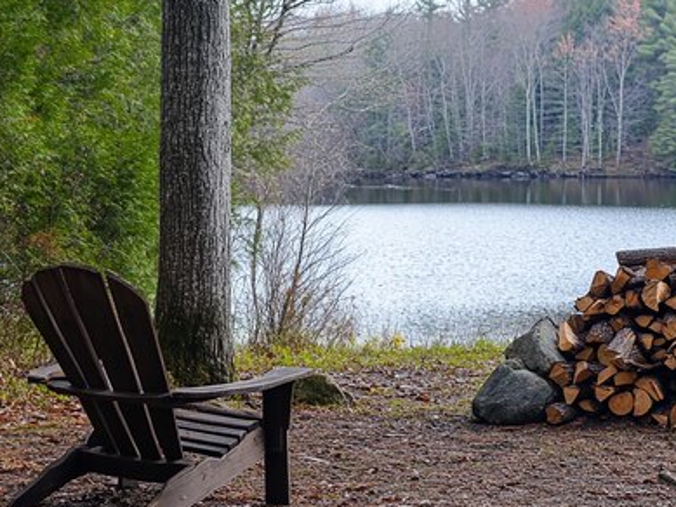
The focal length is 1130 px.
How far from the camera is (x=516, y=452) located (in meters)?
5.39

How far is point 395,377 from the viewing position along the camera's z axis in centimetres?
794

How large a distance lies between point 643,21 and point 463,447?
54.6 metres

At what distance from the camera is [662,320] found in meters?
6.10

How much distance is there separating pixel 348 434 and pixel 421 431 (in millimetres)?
420

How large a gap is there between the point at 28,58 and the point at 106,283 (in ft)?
15.3

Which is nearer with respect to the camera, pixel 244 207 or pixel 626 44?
pixel 244 207

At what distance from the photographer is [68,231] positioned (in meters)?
8.71

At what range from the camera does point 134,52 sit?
936 cm

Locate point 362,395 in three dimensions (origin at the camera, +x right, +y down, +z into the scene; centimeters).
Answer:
(15, 89, 708)

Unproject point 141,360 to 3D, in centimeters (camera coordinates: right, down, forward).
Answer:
(-64, 35, 372)

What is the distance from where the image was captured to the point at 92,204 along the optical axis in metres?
9.02

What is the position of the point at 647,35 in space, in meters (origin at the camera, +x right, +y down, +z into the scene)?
(15.58, -11.00, 55.91)

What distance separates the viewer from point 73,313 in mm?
3780

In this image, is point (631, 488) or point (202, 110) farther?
point (202, 110)

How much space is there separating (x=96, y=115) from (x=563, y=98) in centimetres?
4949

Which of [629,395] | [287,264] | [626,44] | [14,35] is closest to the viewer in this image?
[629,395]

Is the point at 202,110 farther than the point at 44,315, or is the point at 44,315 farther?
the point at 202,110

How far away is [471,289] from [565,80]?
40176 millimetres

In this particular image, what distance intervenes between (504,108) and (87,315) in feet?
180

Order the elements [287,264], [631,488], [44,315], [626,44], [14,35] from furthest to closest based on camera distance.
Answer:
[626,44], [287,264], [14,35], [631,488], [44,315]

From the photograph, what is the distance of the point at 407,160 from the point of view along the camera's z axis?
171ft

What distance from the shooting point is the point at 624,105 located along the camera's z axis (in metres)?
55.5
